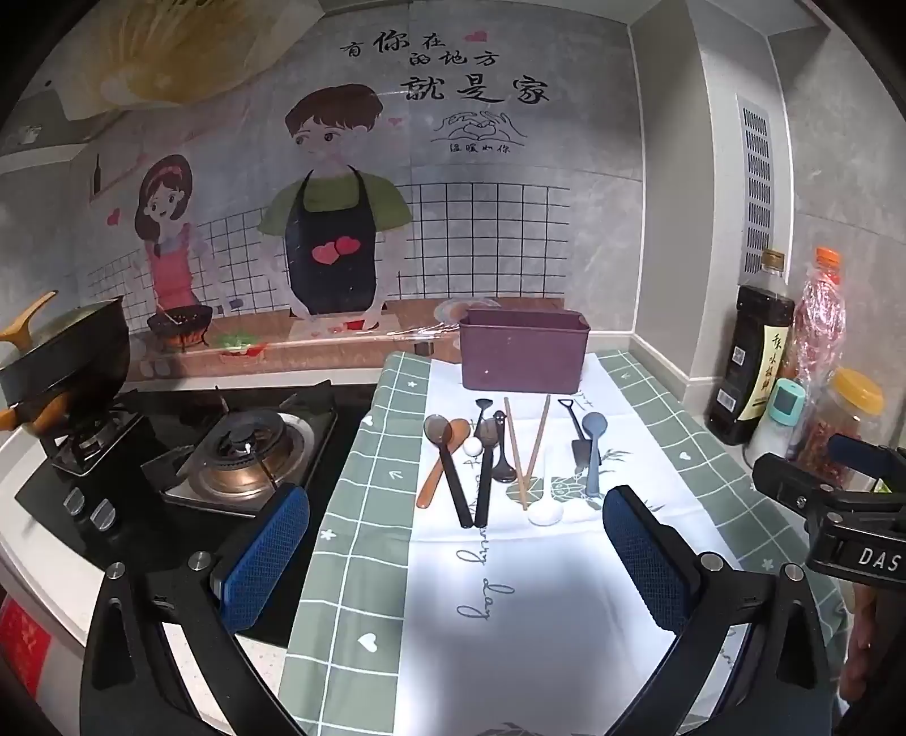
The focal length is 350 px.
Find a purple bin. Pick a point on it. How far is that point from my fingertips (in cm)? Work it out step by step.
Where the fingertips would meet: pixel (453, 473), depth ≈ 13.1 cm
Purple bin: pixel (524, 351), depth ≈ 48.7 cm
Forward = object depth - fingertip depth = 48.7 - 13.1 = 35.6 cm
Right of the fingertips ≈ 9.9 cm
Down from the fingertips ≈ -7.9 cm
Total distance = sqrt(forward^2 + right^2 + down^2) = sqrt(35.6^2 + 9.9^2 + (-7.9)^2) = 37.8 cm
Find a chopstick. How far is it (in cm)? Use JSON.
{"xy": [524, 496], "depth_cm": 33.1}
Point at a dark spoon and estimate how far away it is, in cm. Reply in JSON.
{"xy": [504, 474], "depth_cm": 36.4}
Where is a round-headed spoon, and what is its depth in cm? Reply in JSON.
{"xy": [593, 423], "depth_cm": 43.4}
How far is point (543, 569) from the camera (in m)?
0.25
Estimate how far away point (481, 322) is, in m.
0.55
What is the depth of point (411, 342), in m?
0.59
